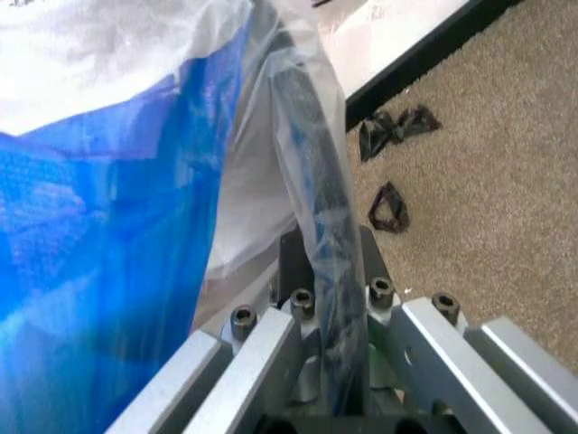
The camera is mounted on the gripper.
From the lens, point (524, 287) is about thirty-four centimetres away.
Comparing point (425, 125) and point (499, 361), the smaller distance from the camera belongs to point (499, 361).
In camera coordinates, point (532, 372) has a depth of six centimetres.
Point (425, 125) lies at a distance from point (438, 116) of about two centimetres.
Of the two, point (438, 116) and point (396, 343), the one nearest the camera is point (396, 343).
